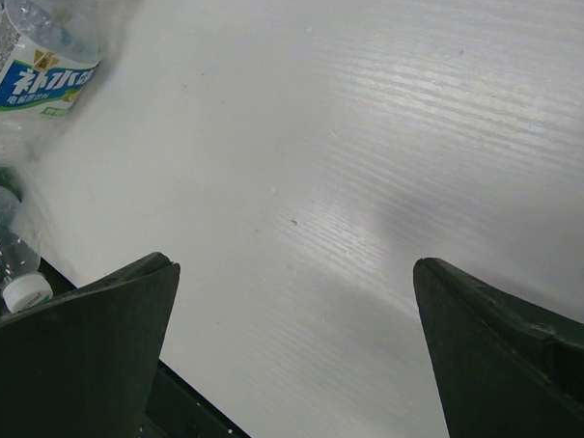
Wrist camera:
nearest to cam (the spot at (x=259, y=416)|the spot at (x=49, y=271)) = the spot at (x=259, y=416)
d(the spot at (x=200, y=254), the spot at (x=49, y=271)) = 19cm
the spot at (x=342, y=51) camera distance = 22cm
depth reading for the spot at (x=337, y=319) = 24cm
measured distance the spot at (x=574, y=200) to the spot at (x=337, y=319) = 13cm
